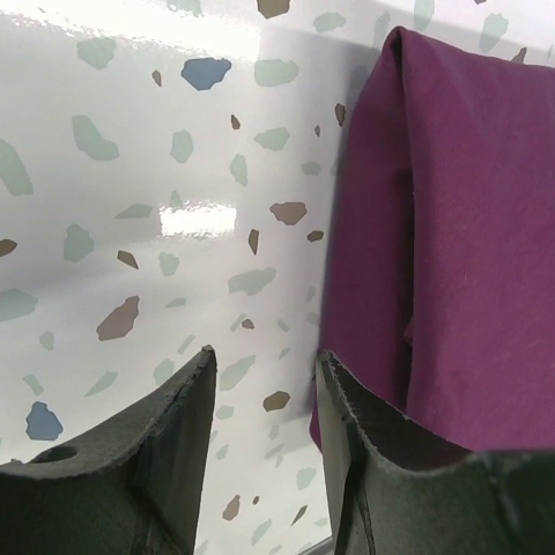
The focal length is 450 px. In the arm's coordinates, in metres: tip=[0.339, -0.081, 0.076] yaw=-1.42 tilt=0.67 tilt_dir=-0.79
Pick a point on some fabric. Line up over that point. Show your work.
Fabric: pixel (494, 237)
Going straight down, the gripper lands at: (189, 279)
Gap right in the image: about 0.111 m
Gap up in the image: about 0.021 m
Image right, in the arm's axes = (cos(yaw), sin(yaw)) = (cos(-1.42), sin(-1.42)) = (0.150, -0.989)
Image up, in the arm's axes = (-sin(yaw), cos(yaw)) = (0.989, 0.150)
Move = gap right * image right + gap up * image up = 0.111 * (0.150, -0.989) + 0.021 * (0.989, 0.150) = (0.037, -0.107) m
Target = tip + move = (0.339, -0.081) + (0.037, -0.107) = (0.376, -0.188) m
Length of the move = sqrt(0.037^2 + (-0.107)^2) = 0.113 m
Already lined up (within 0.02 m)? 0.113 >= 0.02, so no
